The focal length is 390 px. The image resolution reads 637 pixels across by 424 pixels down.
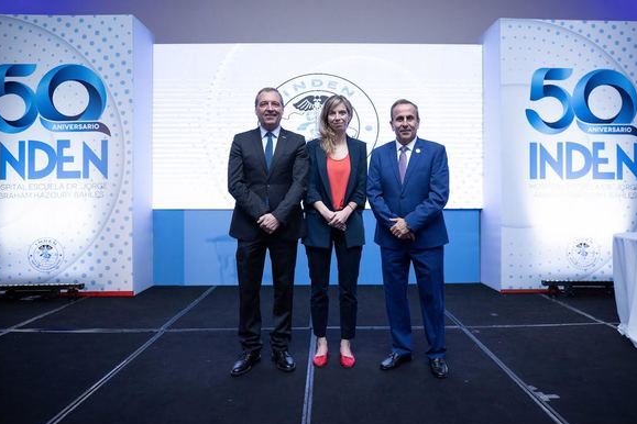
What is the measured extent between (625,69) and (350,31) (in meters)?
3.15

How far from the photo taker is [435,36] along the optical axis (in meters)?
5.08

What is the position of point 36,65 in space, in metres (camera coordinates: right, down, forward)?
(-3.04, -1.58, 4.17)

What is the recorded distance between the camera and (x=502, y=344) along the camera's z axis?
2.81 metres

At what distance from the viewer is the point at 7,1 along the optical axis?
4.94 m

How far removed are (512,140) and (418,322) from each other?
2.38 m

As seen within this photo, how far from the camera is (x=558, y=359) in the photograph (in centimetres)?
254

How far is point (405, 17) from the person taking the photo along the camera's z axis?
199 inches

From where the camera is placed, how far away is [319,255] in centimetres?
239

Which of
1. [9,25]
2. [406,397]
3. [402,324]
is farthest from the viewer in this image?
[9,25]

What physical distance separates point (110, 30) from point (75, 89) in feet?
2.45

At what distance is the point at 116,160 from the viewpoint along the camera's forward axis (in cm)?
425

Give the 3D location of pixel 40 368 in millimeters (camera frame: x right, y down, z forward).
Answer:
(-1707, 961, 2386)

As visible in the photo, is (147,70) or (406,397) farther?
(147,70)

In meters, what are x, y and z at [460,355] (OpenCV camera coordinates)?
(0.93, 0.94, 2.61)

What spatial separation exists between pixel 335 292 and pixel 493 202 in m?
2.07

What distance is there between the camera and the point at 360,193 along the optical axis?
2.43 m

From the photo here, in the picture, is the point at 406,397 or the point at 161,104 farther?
the point at 161,104

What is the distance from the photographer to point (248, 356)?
2366 mm

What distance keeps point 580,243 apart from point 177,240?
4.60 meters

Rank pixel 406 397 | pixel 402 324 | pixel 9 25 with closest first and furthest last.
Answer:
pixel 406 397 < pixel 402 324 < pixel 9 25

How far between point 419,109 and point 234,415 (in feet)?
12.6

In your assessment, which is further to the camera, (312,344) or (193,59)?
(193,59)
